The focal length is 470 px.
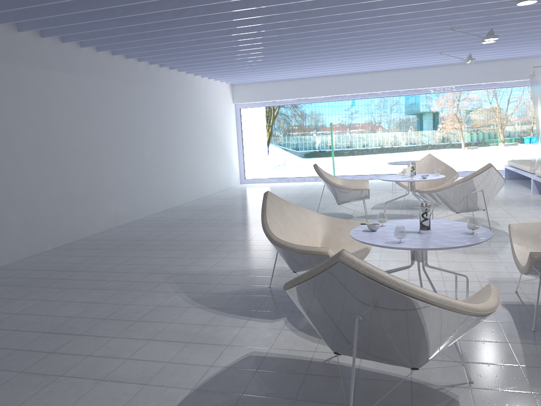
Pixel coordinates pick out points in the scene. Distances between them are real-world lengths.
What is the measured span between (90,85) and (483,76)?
7.92 metres

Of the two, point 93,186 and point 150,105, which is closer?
point 93,186

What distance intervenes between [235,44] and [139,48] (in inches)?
53.9

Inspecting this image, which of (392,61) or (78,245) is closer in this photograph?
(78,245)

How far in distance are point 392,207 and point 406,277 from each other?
11.3ft

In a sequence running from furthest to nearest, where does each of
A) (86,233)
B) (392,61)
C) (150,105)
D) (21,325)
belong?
(392,61), (150,105), (86,233), (21,325)

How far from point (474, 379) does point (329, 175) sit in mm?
4605

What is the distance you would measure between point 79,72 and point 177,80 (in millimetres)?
2786

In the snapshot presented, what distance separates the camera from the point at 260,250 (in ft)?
15.9

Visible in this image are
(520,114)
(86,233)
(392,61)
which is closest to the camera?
(86,233)

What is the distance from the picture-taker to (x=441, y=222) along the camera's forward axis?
10.2 feet

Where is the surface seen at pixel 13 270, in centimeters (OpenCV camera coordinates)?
(-254, 67, 463)

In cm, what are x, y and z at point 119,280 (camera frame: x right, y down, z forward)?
(-132, 68, 407)

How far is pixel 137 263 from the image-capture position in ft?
15.2

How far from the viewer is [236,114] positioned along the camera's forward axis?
11701 millimetres

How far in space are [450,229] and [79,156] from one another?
485cm

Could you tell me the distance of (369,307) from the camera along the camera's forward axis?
1.70 metres

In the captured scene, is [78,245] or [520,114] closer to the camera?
[78,245]

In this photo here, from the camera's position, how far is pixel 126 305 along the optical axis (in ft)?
11.3

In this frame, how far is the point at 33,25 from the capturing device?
506 centimetres

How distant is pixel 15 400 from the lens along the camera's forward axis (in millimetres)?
2215

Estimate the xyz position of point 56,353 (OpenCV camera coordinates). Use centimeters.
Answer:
(-124, 87, 270)

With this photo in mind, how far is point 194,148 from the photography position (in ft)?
30.7
